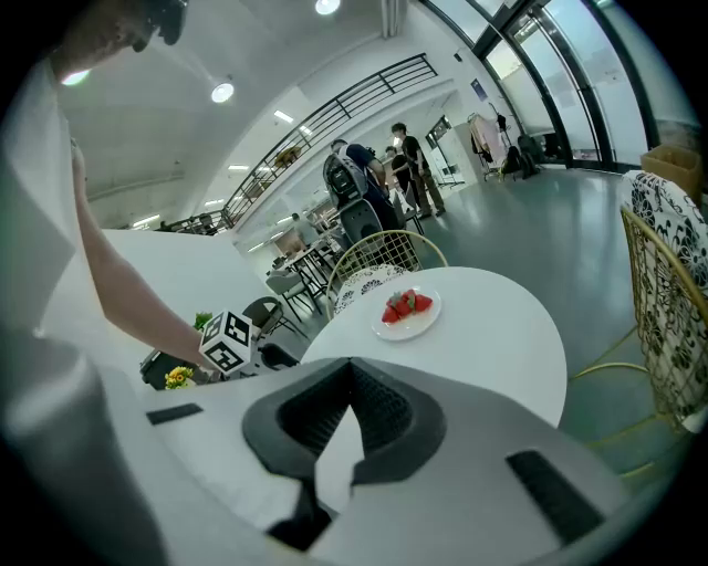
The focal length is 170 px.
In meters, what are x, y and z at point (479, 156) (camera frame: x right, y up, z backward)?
(2.792, 2.760, -2.664)

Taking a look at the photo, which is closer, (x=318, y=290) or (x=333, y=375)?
(x=333, y=375)

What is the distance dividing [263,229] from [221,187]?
6.949ft

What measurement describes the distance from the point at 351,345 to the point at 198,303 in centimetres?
310.5

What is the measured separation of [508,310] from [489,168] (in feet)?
14.709

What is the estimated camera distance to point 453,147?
3289 mm

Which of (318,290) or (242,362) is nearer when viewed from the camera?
(242,362)

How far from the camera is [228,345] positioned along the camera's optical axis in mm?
214

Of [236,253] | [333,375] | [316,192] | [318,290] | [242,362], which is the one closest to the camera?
[333,375]

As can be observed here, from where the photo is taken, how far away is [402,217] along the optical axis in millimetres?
1709

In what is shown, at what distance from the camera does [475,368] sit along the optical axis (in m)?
0.170

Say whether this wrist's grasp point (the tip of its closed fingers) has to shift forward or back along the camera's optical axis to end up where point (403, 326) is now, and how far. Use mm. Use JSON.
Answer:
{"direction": "forward", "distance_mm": 196}

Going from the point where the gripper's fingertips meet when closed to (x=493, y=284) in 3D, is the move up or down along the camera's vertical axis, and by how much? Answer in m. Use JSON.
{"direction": "up", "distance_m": 0.046}

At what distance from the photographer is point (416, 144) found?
2353 millimetres

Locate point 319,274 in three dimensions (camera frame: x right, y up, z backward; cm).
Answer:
(-63.4, 10.9, -303.2)

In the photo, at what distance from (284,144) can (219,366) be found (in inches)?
218.90

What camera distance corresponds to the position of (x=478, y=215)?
6.704 feet

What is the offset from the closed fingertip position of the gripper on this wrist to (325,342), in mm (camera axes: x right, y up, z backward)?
(-64, -104, -303)

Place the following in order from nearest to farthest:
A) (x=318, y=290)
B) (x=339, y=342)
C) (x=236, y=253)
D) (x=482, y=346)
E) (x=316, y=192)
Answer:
1. (x=482, y=346)
2. (x=339, y=342)
3. (x=318, y=290)
4. (x=236, y=253)
5. (x=316, y=192)

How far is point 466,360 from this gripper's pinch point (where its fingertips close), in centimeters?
18.4

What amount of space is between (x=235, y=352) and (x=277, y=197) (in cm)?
502.8

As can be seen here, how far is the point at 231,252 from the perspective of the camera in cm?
330.8

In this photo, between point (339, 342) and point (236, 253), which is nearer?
point (339, 342)

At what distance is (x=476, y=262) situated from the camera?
1.382 m

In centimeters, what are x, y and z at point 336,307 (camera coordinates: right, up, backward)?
(-7.9, -12.9, -77.9)

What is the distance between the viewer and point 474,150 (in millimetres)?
2652

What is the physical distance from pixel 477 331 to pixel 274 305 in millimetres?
2232
